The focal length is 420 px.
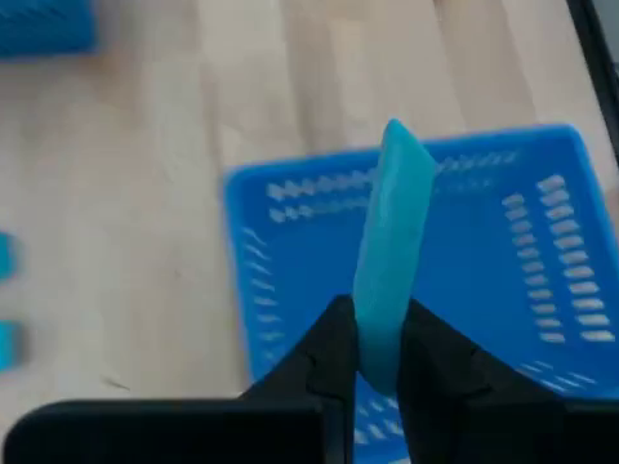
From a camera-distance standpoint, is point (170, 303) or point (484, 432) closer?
point (484, 432)

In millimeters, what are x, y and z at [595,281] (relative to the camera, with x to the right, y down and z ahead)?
(123, 21, 173)

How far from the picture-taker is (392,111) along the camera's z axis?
0.776 feet

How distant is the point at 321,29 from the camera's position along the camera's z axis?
0.811ft

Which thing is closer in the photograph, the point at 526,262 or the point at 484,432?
the point at 484,432

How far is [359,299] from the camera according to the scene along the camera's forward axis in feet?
0.290

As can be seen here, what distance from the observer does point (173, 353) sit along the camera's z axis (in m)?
0.196

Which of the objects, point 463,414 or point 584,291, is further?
point 584,291

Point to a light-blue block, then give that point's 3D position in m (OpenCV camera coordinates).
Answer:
(390, 245), at (0.017, 0.003, 0.086)

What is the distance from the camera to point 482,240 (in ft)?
0.718

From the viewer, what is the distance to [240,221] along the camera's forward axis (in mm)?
157

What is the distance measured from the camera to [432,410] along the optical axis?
67 mm

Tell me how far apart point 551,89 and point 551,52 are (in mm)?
28

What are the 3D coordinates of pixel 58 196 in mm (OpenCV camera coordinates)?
(-123, -17, 210)

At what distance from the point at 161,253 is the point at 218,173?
4.9 cm

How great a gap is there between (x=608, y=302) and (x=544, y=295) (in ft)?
0.113

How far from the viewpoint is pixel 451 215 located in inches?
8.70

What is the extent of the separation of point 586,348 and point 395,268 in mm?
145
